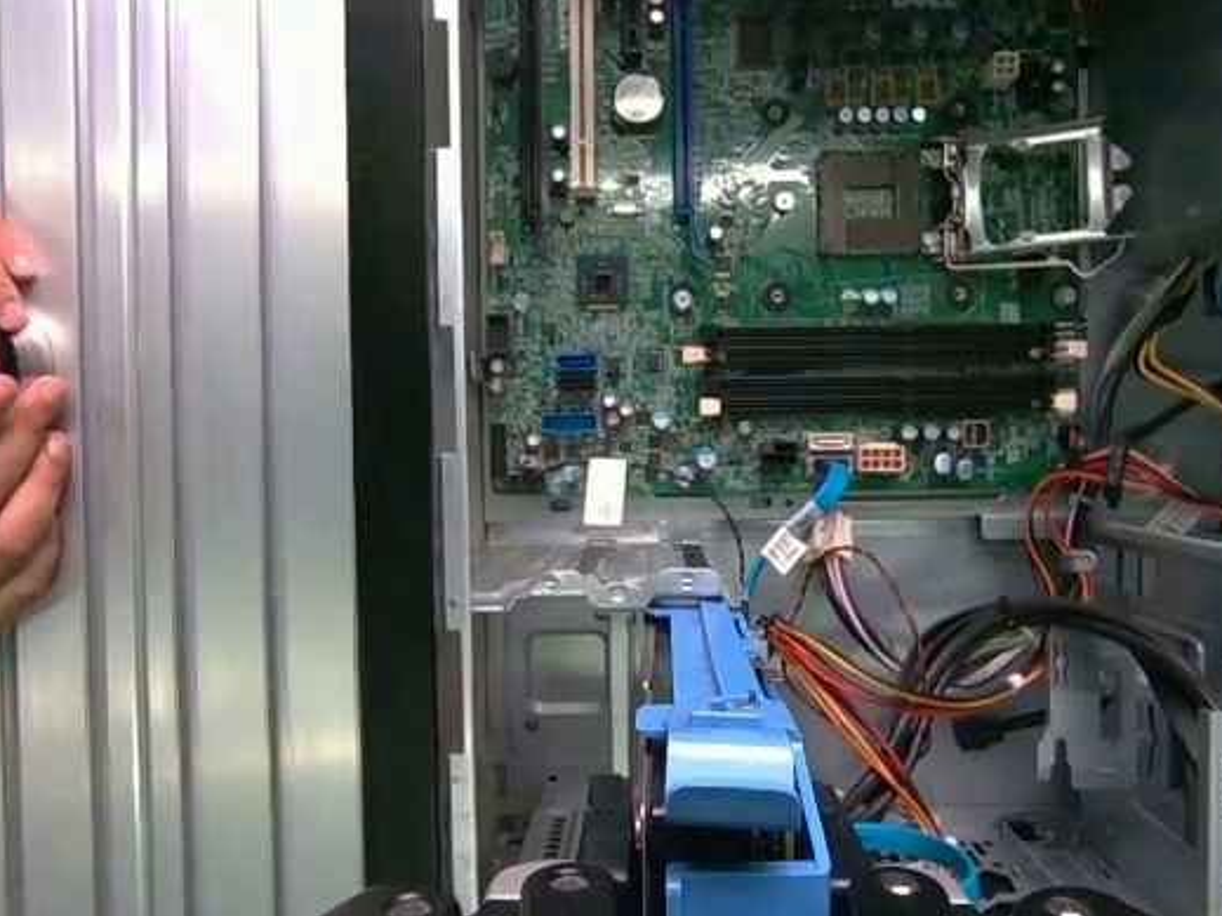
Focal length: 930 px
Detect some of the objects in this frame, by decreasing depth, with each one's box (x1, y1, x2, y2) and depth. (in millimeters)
blue cable: [744, 462, 852, 598], 342 mm
blue cable: [855, 822, 984, 904], 279 mm

